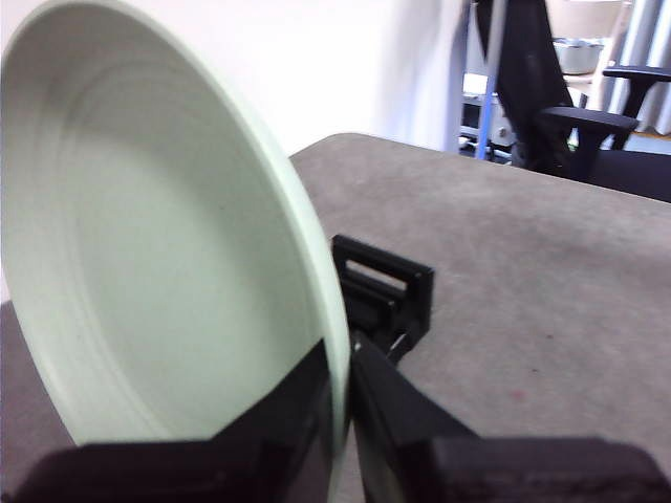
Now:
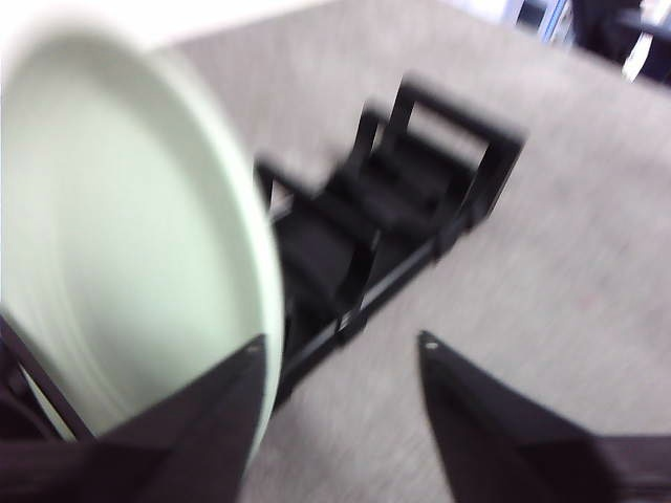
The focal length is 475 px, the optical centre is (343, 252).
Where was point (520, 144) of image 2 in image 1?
[433, 273]
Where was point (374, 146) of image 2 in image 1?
hidden
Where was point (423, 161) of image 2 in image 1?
[358, 299]
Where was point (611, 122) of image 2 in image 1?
[531, 220]
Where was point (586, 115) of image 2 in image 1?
[508, 219]
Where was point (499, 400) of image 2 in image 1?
on the gripper
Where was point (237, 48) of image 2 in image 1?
hidden
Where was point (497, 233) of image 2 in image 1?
[436, 344]
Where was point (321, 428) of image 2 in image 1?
out of view
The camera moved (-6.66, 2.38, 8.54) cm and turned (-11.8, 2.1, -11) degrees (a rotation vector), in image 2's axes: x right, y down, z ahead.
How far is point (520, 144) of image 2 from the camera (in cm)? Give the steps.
In image 1: (433, 273)
Lens distortion: small
With the camera's turn undone = (433, 273) rotated by (11.8, -2.1, 11) degrees = (420, 191)
Parallax in x = 420 - 520 = -100 px
Pixels from centre = 420 - 343 = 77 px
Depth = (focal length × move right - pixels from centre × move ahead) / parallax = (475 × (-6.66) - 77 × 8.54) / (-100) = (-3163.5 - 657.58) / (-100) = -3821.08 / (-100) = 38.2 cm
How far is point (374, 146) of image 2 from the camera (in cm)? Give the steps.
In image 1: hidden, so can't triangulate
Estimated depth ≈ 42.0 cm
